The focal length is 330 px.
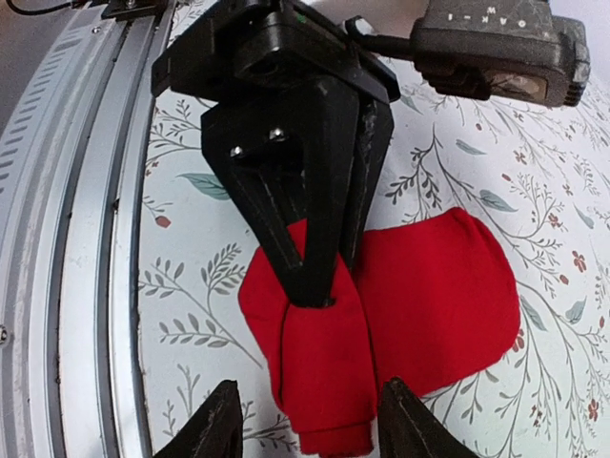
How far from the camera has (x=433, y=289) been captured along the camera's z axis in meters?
0.15

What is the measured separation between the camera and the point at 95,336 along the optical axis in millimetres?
120

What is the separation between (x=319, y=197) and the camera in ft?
0.34

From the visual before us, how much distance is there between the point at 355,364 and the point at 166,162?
14.3 cm

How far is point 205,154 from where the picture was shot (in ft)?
0.41

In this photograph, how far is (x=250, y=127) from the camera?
111 mm

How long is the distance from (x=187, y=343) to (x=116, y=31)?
0.953ft

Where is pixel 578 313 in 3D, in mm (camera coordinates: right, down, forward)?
(178, 57, 156)

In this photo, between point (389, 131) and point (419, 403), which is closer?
point (419, 403)

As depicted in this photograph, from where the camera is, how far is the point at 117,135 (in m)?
0.17

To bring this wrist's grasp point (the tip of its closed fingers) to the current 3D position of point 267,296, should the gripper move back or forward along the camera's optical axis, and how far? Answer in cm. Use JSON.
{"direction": "forward", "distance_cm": 3.1}

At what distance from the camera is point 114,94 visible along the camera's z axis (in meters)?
0.19

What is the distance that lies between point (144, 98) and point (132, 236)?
10.7 centimetres

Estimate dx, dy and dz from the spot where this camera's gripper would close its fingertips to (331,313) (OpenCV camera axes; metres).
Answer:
(0.007, -0.022, 0.020)

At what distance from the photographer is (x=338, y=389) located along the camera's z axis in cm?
9.5

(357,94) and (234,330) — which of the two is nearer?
(357,94)

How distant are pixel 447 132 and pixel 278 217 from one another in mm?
157

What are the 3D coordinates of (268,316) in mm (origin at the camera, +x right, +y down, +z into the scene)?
(-15, 34, 120)

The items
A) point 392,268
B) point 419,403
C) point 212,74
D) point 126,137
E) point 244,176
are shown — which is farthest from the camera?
point 126,137

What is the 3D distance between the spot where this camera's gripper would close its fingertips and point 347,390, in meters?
0.01

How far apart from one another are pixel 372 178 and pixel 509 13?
7.8 cm

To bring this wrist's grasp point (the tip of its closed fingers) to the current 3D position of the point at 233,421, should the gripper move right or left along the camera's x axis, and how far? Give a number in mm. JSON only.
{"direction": "left", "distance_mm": 23}

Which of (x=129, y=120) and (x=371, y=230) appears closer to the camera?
(x=371, y=230)

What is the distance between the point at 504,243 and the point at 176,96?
23.2 centimetres

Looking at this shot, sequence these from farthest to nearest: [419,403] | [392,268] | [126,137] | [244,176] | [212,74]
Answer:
[126,137]
[392,268]
[244,176]
[212,74]
[419,403]

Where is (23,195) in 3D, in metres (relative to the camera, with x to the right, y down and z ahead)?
(-0.172, -0.019, 0.144)

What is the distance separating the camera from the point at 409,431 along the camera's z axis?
0.06m
